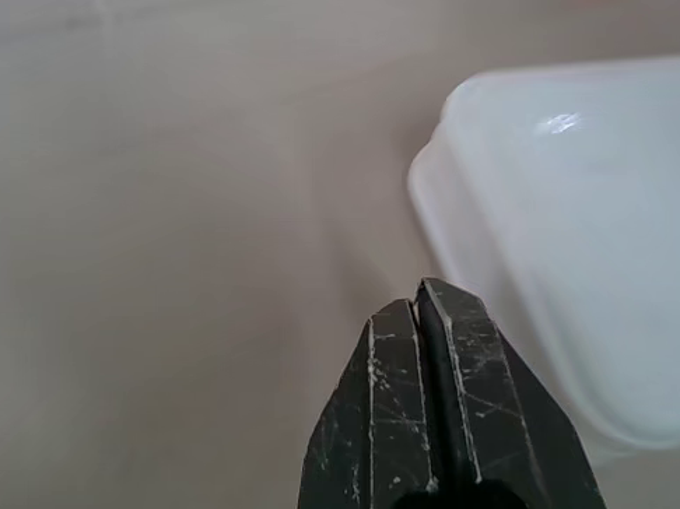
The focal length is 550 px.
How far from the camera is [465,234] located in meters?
0.133

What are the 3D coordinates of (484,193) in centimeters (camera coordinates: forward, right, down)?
(12.4, 3.3, -1.4)

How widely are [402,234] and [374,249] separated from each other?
10mm

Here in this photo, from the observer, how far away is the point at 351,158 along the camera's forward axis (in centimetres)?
16.9

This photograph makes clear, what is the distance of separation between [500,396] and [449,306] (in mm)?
18

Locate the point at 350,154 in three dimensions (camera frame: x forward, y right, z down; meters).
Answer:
(0.169, 0.003, -0.030)

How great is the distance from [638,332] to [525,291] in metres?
0.024

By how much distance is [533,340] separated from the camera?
4.28 inches

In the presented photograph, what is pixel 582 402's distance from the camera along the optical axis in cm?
10.2

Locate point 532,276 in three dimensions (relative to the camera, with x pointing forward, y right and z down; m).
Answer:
(0.112, 0.040, 0.005)

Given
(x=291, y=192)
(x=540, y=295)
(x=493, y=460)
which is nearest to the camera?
(x=493, y=460)

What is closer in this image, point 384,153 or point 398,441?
point 398,441

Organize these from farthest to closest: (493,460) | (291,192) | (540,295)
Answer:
(291,192), (540,295), (493,460)

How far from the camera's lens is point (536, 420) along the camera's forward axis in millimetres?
60

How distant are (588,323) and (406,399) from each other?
6.0 centimetres

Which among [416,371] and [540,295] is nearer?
[416,371]

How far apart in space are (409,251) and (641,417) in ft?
0.236

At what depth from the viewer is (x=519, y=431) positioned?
0.058 meters

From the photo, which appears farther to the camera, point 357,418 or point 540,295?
point 540,295

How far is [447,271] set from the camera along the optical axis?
0.145 m

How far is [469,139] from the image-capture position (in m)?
0.136

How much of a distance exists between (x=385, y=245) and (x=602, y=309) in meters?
0.061

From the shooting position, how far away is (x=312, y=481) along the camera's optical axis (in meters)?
0.057
